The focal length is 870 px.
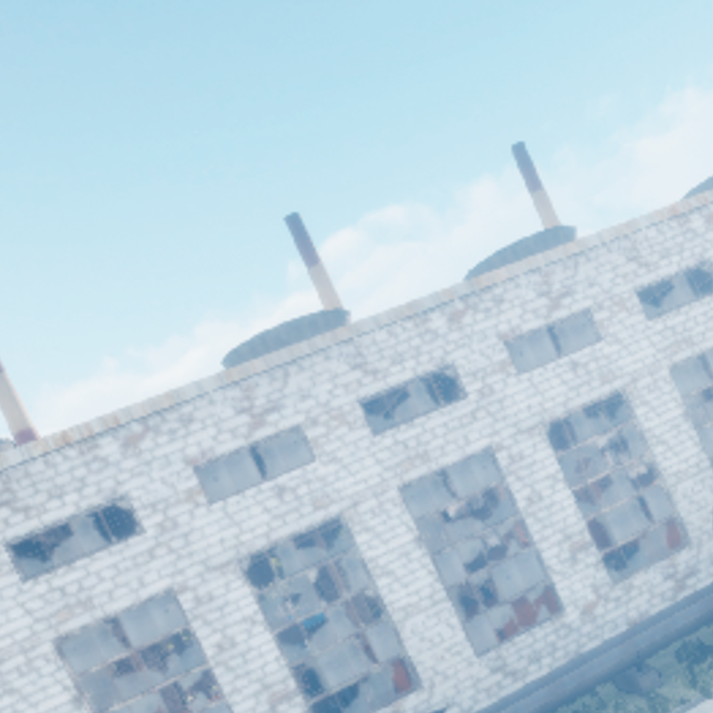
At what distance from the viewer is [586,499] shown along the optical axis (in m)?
42.7

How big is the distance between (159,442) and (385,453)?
5.58 m

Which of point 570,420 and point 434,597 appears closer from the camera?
point 434,597

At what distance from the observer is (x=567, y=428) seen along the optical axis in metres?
42.5

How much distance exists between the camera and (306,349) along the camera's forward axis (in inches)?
935

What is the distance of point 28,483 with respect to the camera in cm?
2239

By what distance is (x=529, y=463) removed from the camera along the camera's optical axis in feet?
78.6

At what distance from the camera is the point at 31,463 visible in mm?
22522

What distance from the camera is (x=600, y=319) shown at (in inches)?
997

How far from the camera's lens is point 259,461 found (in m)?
39.8

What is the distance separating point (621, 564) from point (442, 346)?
9.88m

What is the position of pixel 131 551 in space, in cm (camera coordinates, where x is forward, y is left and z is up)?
(2222, 531, -488)

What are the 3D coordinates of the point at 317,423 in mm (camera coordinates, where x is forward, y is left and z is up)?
(23552, 902, -1870)

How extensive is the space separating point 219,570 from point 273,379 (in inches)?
200

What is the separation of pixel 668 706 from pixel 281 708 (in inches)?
391

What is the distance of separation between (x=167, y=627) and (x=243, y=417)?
20.5 meters

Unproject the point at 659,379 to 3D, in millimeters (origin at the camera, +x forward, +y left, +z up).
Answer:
(25097, -9060, -664)

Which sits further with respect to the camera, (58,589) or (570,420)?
(570,420)

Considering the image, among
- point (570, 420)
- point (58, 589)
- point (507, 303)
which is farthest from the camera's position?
point (570, 420)

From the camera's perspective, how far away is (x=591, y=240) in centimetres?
2561

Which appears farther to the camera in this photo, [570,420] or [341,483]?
[570,420]

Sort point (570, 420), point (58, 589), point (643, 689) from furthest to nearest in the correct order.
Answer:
point (570, 420) → point (58, 589) → point (643, 689)

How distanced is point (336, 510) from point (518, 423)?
5638 millimetres
